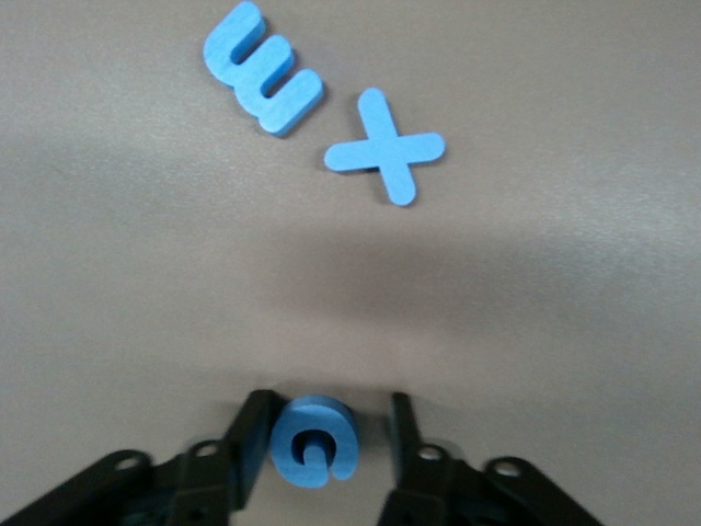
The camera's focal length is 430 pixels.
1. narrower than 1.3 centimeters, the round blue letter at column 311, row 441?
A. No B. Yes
A
